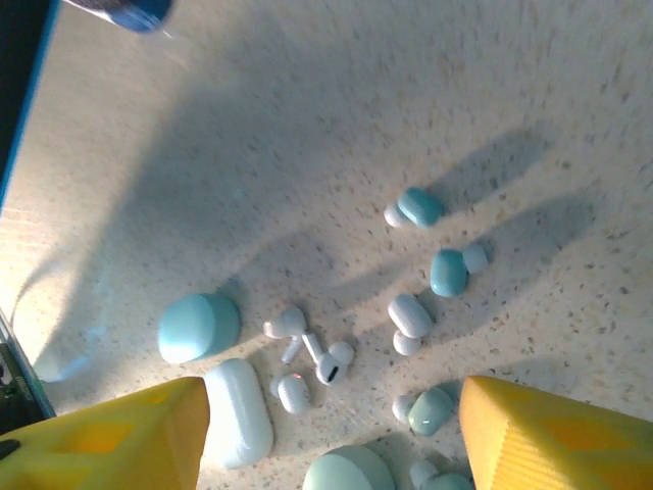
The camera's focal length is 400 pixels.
The sideways and vertical offset from the gripper's axis to the white oblong case at [237, 411] is 5.3 cm to the left and 10.8 cm down.
The white oblong case at [237, 411] lies ahead of the gripper tips, along the gripper axis, by 9.1 cm.
The gripper's remaining advance to be level with the teal pebble-shaped case at [197, 328] is 12.7 cm.
To reach the teal pebble-shaped case at [197, 328], the hand has to go left.
